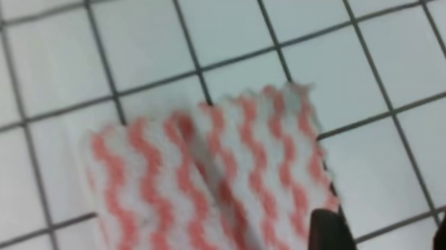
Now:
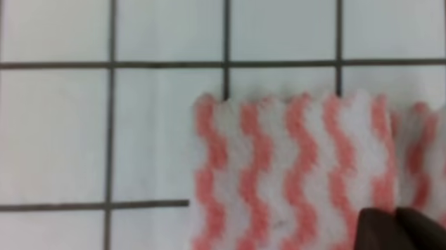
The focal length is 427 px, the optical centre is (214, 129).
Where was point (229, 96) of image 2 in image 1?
[123, 118]
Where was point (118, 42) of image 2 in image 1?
[25, 103]
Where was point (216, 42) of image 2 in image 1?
[101, 82]
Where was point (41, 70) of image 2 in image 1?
out of view
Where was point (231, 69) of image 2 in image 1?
[118, 98]
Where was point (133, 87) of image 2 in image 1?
[46, 133]
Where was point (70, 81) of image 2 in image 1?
out of view
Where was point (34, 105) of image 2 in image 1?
out of view
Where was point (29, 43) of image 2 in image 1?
out of view
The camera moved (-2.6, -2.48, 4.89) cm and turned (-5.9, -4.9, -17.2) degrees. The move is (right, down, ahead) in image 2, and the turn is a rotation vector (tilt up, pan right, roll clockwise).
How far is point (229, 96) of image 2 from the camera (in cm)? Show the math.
In image 1: (123, 118)
Lens distortion: small
Corrected for the turn = (123, 118) rotated by (5.9, 4.9, 17.2) degrees = (173, 54)
Parallax in x = 173 - 229 = -56 px
Pixels from centre = 173 - 214 = -41 px
Depth = (focal length × move right - pixels from centre × move ahead) / parallax = (427 × (-2.6) - (-41) × 4.89) / (-56) = (-1110.2 - (-200.49)) / (-56) = -909.71 / (-56) = 16.2 cm
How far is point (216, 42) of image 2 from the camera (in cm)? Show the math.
In image 1: (101, 82)
Lens distortion: small
Corrected for the turn = (101, 82) rotated by (5.9, 4.9, 17.2) degrees = (162, 12)
Parallax in x = 162 - 216 = -54 px
Pixels from centre = 162 - 214 = -52 px
Depth = (focal length × move right - pixels from centre × move ahead) / parallax = (427 × (-2.6) - (-52) × 4.89) / (-54) = (-1110.2 - (-254.28)) / (-54) = -855.92 / (-54) = 15.9 cm
